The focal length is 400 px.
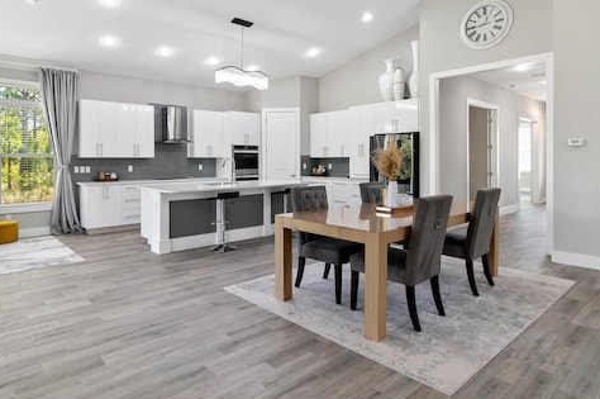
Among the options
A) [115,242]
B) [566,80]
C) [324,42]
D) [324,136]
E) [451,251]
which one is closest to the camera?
[451,251]

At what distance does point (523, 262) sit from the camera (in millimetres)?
4646

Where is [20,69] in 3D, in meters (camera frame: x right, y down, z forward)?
(-4.40, -2.05, 5.77)

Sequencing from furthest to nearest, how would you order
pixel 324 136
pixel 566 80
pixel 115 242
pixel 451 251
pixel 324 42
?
pixel 324 136 > pixel 324 42 > pixel 115 242 > pixel 566 80 > pixel 451 251

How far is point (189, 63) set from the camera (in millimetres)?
6707

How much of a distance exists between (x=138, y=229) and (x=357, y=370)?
5.29 meters

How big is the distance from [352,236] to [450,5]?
427cm

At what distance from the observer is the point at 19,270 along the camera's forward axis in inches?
159

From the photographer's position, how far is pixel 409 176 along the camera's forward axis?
6130 millimetres

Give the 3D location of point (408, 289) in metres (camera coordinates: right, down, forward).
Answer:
(0.72, 0.60, 2.79)

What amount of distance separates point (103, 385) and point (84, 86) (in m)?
5.90

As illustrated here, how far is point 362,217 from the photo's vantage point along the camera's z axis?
10.6ft

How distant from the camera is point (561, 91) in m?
4.53

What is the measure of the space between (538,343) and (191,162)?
21.5 feet

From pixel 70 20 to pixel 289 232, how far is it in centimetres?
414

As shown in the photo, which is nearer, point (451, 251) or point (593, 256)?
point (451, 251)

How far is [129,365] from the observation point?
223cm

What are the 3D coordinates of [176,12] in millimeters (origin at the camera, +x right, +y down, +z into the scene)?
(-1618, -2452, 4939)

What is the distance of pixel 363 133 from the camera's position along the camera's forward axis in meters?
7.04

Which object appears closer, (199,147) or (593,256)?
(593,256)

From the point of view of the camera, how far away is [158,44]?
19.2 ft

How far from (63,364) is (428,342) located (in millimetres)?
2190

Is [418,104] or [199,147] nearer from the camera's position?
[418,104]
